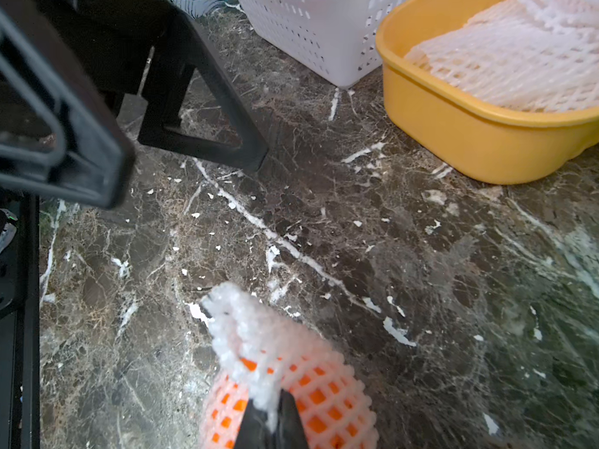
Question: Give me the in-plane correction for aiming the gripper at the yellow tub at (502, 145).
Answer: right by 5.5 inches, up by 2.3 inches

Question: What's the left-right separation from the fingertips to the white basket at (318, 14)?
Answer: right by 1.5 inches

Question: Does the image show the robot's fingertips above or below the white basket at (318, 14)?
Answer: below

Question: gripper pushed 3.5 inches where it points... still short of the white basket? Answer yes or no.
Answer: yes

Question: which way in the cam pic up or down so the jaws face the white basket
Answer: up

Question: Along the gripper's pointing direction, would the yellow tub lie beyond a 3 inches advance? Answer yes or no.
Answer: yes

